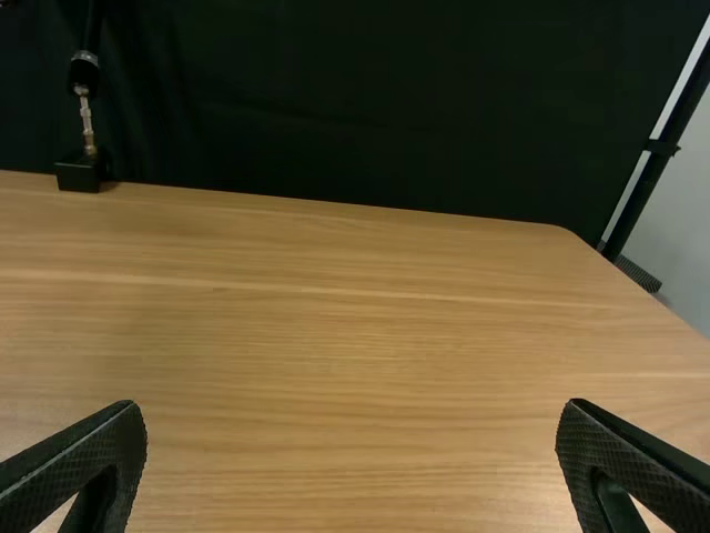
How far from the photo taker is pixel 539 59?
2.071ft

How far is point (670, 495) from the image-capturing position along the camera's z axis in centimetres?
6.1

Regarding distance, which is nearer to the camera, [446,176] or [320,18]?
[320,18]

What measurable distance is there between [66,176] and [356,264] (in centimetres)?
37.1

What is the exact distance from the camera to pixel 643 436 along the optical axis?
7.1cm

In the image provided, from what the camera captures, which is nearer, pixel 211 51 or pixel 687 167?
pixel 211 51

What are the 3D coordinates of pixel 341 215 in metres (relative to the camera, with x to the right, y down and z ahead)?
(-0.009, -0.070, 0.580)

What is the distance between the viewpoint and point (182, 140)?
649mm

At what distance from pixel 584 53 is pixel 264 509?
2.360 feet

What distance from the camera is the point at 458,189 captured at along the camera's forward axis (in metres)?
0.723

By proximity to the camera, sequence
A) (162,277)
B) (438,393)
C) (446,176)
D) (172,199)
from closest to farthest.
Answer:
1. (438,393)
2. (162,277)
3. (172,199)
4. (446,176)

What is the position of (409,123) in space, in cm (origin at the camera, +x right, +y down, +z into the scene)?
(9.5, -22.3, 66.3)

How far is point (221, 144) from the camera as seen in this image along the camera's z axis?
0.658 metres

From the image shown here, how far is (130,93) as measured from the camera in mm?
611

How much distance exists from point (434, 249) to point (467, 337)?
0.169 meters

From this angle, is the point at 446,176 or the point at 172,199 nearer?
the point at 172,199

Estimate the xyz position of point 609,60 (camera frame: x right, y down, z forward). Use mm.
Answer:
(392, -312, 638)

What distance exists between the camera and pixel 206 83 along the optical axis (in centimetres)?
61.3

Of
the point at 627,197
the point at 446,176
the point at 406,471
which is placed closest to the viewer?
the point at 406,471

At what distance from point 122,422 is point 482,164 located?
0.702m

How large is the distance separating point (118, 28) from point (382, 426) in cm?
61.0

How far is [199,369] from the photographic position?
0.310 metres

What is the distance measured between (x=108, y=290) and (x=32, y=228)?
0.148 meters
